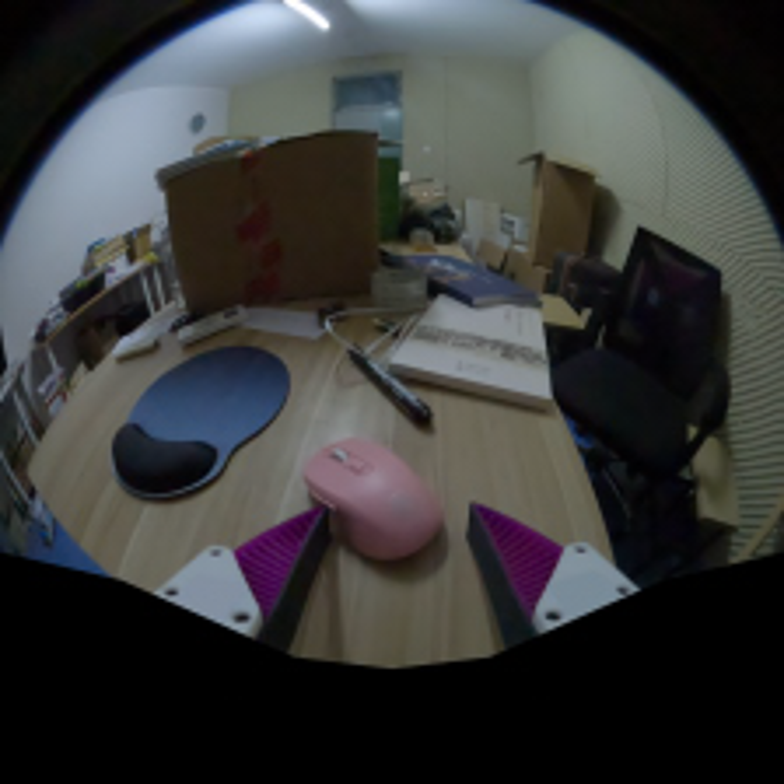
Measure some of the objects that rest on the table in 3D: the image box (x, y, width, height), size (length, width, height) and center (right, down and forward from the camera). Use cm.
1. pink computer mouse: [304, 438, 140, 122], [9.2, 5.6, 4.0], [-1.4, 7.1, 19.1] cm

